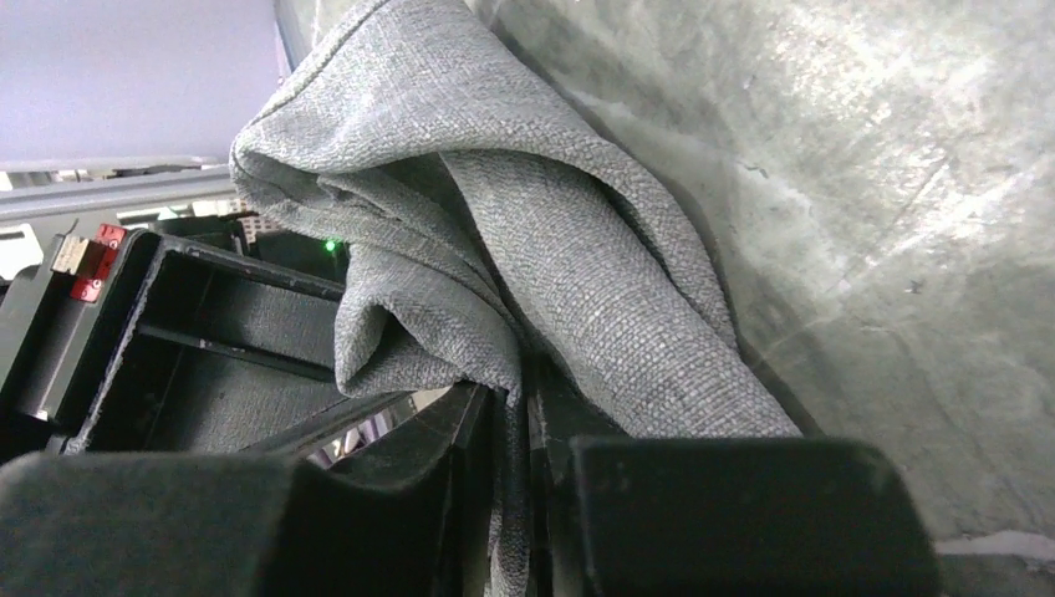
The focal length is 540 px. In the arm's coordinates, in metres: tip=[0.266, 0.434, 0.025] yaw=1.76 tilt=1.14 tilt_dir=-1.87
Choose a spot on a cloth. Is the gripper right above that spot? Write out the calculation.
Cloth: pixel (548, 249)
Going straight down, the gripper lands at: (516, 363)
Gap right in the image ≈ 0.035 m
Gap up in the image ≈ 0.045 m
Image right, in the arm's axes = (cos(yaw), sin(yaw)) = (cos(1.76), sin(1.76)) = (-0.188, 0.982)
Image up, in the arm's axes = (-sin(yaw), cos(yaw)) = (-0.982, -0.188)
Move = gap right × image right + gap up × image up = 0.035 × (-0.188, 0.982) + 0.045 × (-0.982, -0.188) = (-0.051, 0.026) m
Target = tip + move = (0.266, 0.434) + (-0.051, 0.026) = (0.215, 0.460) m
Length of the move = √((-0.051)² + 0.026²) = 0.057 m
Lined up (within 0.02 m)? 0.057 ≥ 0.02, so no
